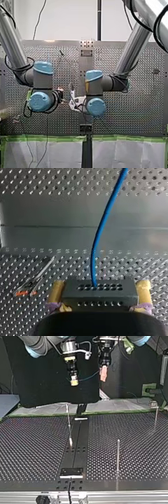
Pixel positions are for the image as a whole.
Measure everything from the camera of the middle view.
Q: Work out how far pixel (x=93, y=300) is from the camera's viewpoint. In inches, please.
A: Approx. 4.7 inches
Q: Please determine how far apart pixel (x=154, y=300) and pixel (x=61, y=277) are. In inches, please.
A: Approx. 9.0 inches
Q: Tell me the distance from the viewpoint to pixel (x=127, y=238). In inches, please.
A: Approx. 18.0 inches
Q: What is the true 3D distance from pixel (x=35, y=213) to pixel (x=33, y=215) (inches)?
A: Approx. 0.3 inches
Q: Can you measure pixel (x=19, y=285) to pixel (x=127, y=238) (inches)?
A: Approx. 11.1 inches
Q: Let me know the depth of pixel (x=19, y=285). In inches, please.
A: Approx. 20.6 inches
Q: Determine whether pixel (x=61, y=277) is positioned at a distance of less than 8.5 inches from the camera. (yes/no)
A: No
